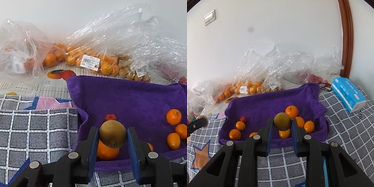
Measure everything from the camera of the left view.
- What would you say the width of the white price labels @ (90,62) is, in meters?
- ~0.039 meters
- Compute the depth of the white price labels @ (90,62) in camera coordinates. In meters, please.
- ~0.366 meters
